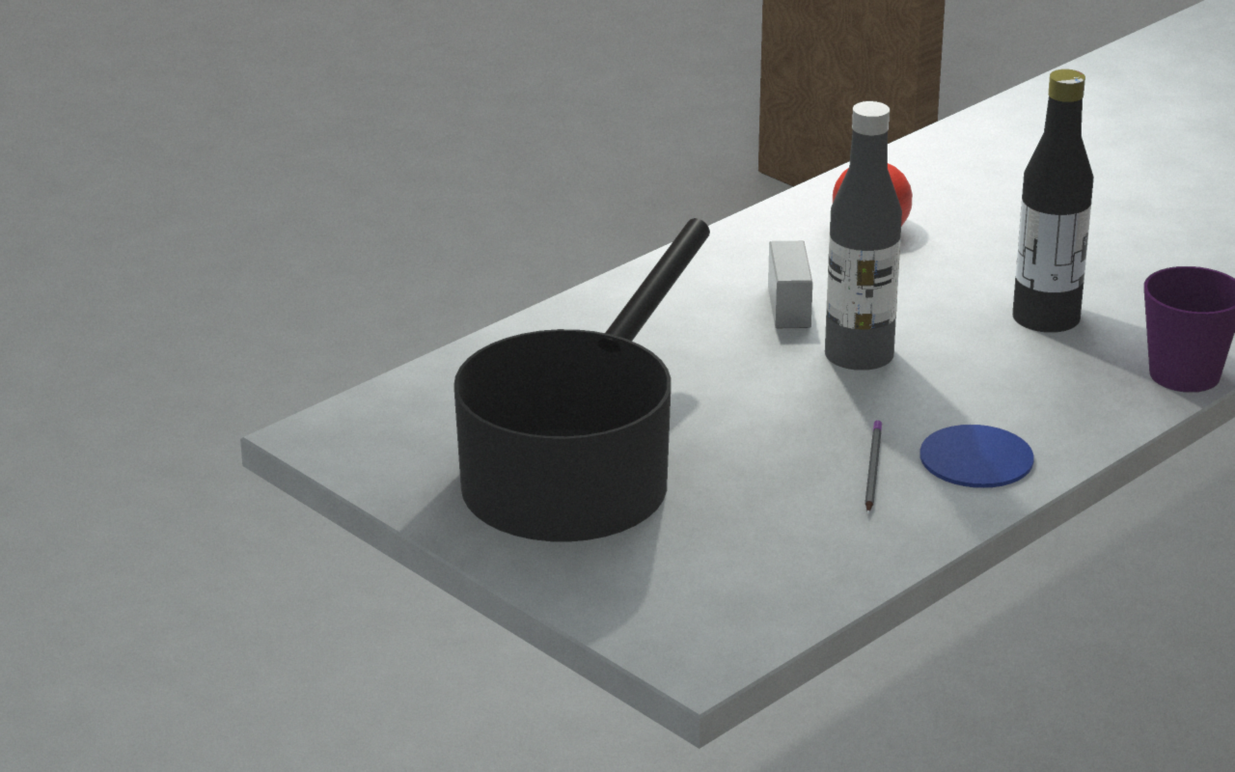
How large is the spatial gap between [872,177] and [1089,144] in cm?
54.0

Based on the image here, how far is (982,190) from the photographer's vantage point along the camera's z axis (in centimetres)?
262.1

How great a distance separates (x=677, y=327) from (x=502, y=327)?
15.5 centimetres

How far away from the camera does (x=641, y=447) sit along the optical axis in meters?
2.077

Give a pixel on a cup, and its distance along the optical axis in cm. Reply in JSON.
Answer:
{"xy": [1189, 326], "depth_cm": 224.4}

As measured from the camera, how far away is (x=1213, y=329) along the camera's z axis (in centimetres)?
224.6

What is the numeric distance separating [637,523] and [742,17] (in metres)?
2.741

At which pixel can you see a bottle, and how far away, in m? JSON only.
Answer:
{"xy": [1055, 215], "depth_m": 2.319}

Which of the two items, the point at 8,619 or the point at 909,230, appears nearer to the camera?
the point at 909,230

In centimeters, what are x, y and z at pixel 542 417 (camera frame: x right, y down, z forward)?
(-6.1, 2.6, 222.2)

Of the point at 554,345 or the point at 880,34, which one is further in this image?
the point at 880,34

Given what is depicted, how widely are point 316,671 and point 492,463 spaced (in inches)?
42.04

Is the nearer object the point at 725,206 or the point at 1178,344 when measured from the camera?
the point at 1178,344

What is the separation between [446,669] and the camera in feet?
10.118

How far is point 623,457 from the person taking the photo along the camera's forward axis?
81.44 inches

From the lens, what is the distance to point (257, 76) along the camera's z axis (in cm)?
452.5

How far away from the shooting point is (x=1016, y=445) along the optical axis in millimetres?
2206

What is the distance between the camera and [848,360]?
231.8 centimetres

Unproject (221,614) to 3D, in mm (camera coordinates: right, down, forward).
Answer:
(-465, 268, 3179)
